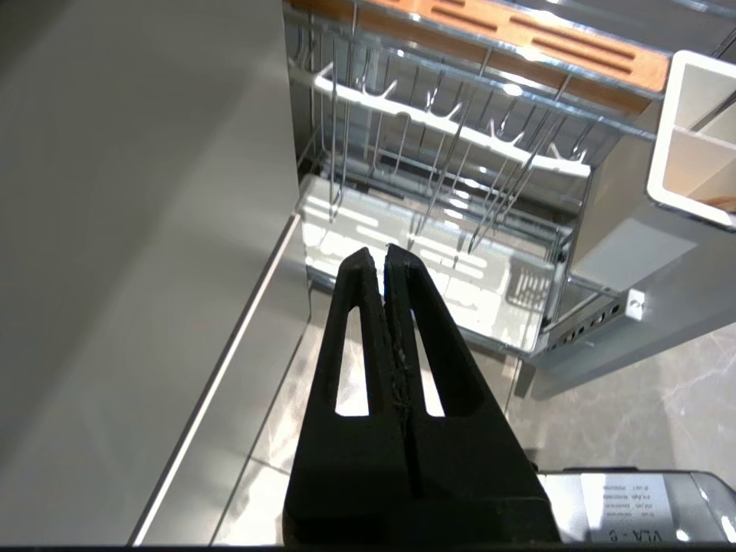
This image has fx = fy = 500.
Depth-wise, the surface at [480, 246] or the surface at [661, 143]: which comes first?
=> The surface at [661, 143] is nearer the lens.
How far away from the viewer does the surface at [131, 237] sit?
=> I'd estimate 234 millimeters.
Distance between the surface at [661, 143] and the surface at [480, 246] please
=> 422 millimeters or so.
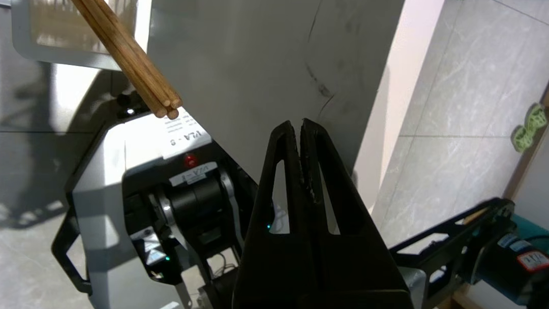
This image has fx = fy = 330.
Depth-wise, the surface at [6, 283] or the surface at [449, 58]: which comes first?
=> The surface at [6, 283] is nearer the lens.
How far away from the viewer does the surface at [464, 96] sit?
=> I'd estimate 1439 millimeters.
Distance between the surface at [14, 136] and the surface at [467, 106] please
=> 1632 millimeters or so.
